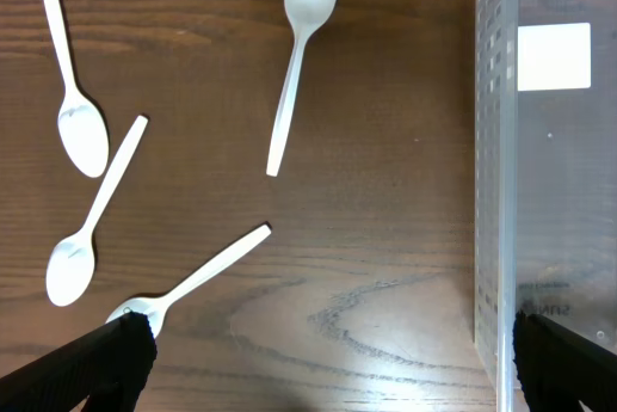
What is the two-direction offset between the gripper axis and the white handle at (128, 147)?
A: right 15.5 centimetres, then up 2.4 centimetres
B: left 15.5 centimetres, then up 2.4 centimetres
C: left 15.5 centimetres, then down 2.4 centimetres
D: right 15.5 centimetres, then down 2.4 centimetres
C
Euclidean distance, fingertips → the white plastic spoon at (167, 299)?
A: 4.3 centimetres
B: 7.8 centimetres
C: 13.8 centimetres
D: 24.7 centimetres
D
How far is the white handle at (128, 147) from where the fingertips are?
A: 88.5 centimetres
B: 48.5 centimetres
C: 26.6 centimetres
C
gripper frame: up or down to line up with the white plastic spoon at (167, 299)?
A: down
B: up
A
